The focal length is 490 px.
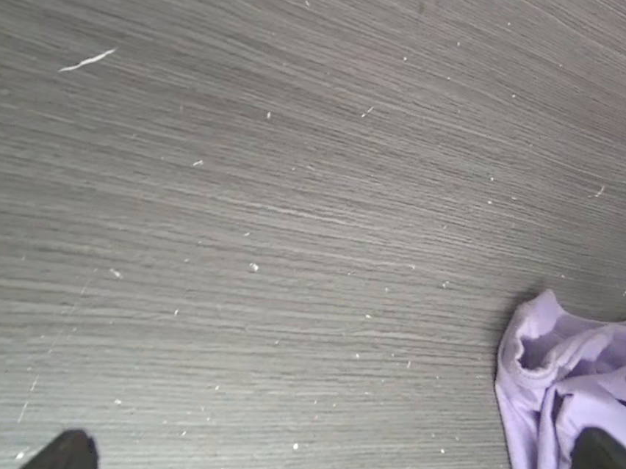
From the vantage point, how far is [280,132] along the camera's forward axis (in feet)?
0.810

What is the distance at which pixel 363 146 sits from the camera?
268mm

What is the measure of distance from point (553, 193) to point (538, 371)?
0.111 m

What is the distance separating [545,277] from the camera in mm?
327

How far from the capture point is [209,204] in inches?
9.09

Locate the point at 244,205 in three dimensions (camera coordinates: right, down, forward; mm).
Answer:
(-32, -14, 238)

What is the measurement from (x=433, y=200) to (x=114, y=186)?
17.3cm

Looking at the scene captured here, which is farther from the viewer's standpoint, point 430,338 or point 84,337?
point 430,338

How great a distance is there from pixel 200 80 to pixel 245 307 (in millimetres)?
103

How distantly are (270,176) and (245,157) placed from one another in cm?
1.6

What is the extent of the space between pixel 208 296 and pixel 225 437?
0.060m

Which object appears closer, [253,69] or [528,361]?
[253,69]

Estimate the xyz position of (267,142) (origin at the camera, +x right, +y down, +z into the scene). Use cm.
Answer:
(-2.2, -4.4, 24.4)

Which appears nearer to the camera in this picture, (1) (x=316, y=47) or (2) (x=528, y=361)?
(1) (x=316, y=47)

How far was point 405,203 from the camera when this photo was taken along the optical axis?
0.279m

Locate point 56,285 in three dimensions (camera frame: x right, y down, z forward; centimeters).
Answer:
(-10.3, 1.8, 20.5)

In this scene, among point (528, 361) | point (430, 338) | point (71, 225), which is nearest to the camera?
point (71, 225)

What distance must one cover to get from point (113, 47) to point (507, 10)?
9.90 inches

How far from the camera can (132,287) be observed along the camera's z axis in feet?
0.712

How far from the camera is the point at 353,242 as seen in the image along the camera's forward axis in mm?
264

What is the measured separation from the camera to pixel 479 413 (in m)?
0.299

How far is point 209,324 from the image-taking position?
9.09 inches

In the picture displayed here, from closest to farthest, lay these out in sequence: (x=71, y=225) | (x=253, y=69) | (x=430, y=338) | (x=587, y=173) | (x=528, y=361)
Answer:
(x=71, y=225), (x=253, y=69), (x=430, y=338), (x=528, y=361), (x=587, y=173)
